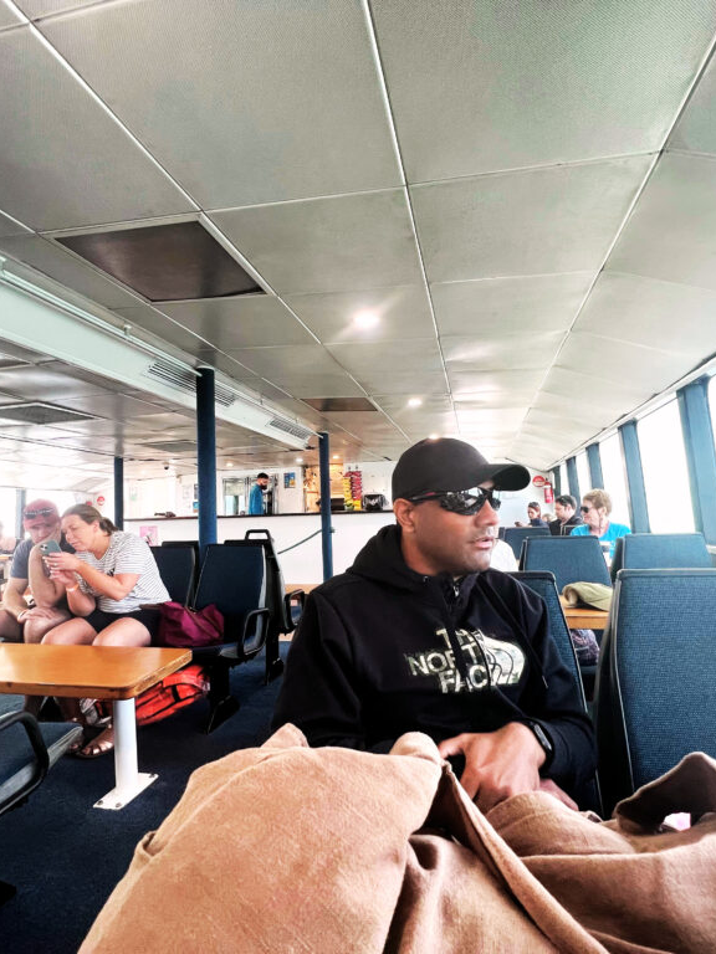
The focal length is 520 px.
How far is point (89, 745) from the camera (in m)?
2.99
